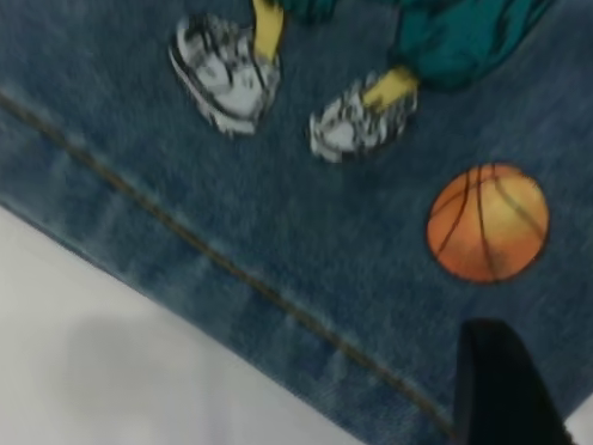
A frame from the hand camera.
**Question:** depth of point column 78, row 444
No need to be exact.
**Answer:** The depth is 0.17 meters.

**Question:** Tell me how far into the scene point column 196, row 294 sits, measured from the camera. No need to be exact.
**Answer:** Close to 0.16 meters.

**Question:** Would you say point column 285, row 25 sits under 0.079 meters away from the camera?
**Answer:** nope

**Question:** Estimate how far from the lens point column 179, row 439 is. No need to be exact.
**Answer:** About 0.17 meters from the camera.

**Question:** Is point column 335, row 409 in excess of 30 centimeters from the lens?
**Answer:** nope

